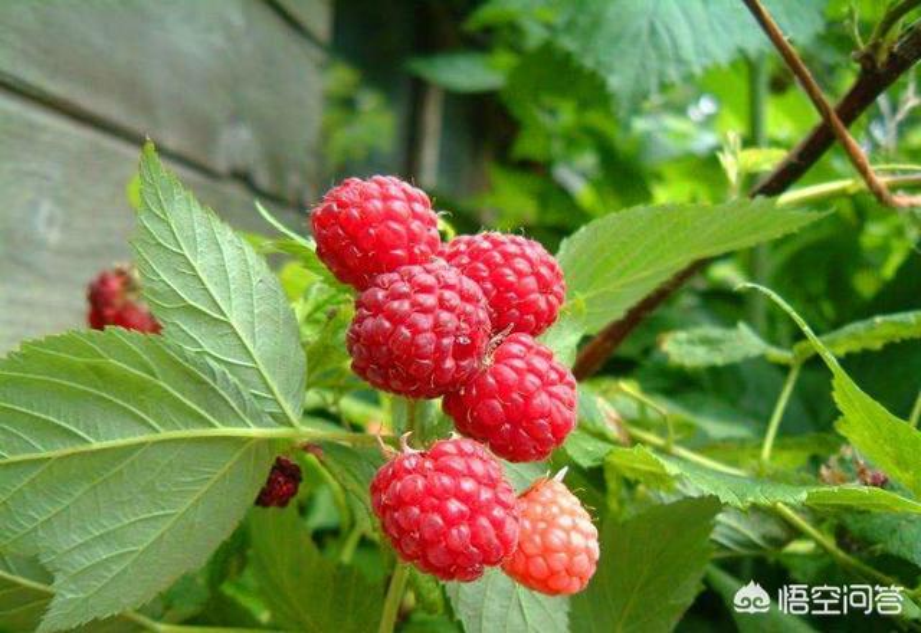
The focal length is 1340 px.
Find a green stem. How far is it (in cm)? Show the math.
Pixel: (832, 547)
Opposite edges: (774, 505), (900, 584)
Size in the image = √((900 - 774)² + (584 - 505)²) = 149 px
Real size ≈ 2.5 cm
Depth = focal length · real size / size in the image = 1340 · 2.5 / 149 = 22.5 cm
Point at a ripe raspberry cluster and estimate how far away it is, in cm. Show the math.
Pixel: (475, 377)
Opposite edges: (383, 176), (538, 590)
Size in the image = √((538 - 383)² + (590 - 176)²) = 442 px
Real size ≈ 5.9 cm
Depth = focal length · real size / size in the image = 1340 · 5.9 / 442 = 17.9 cm
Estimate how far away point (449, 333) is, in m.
0.177
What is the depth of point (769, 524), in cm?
23.6
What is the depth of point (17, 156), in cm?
30.9
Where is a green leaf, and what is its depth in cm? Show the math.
Pixel: (216, 292)
Opposite edges: (141, 157), (300, 416)
Size in the image = √((300 - 141)² + (416 - 157)²) = 304 px
Real size ≈ 4.3 cm
Depth = focal length · real size / size in the image = 1340 · 4.3 / 304 = 19.0 cm
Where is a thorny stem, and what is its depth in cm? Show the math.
Pixel: (779, 413)
Opposite edges: (761, 463), (796, 363)
Size in the image = √((796 - 761)² + (463 - 363)²) = 106 px
Real size ≈ 2.0 cm
Depth = focal length · real size / size in the image = 1340 · 2.0 / 106 = 25.3 cm
